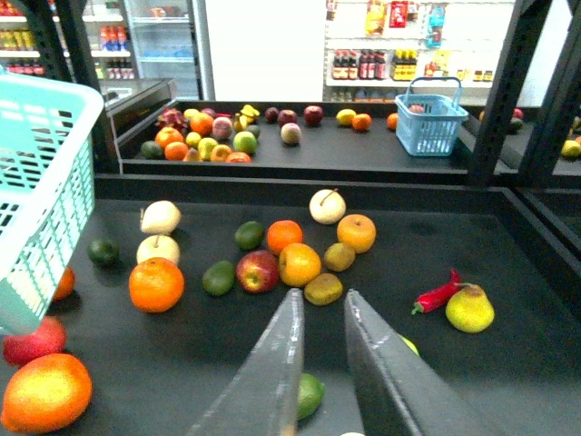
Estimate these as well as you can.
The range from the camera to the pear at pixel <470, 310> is 588 mm.
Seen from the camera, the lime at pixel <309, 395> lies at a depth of 473 mm.
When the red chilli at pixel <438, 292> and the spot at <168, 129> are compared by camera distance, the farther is the spot at <168, 129>.
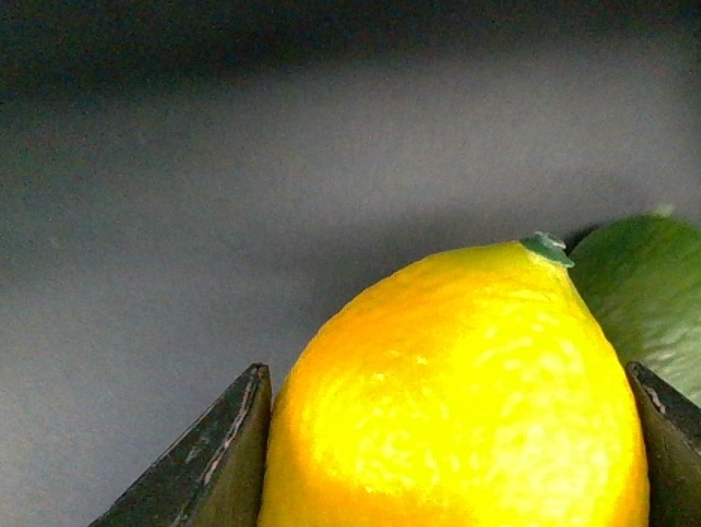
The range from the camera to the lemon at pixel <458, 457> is 74 mm.
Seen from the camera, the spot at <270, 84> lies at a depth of 182 mm.
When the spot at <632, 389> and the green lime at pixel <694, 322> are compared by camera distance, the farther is the green lime at pixel <694, 322>.
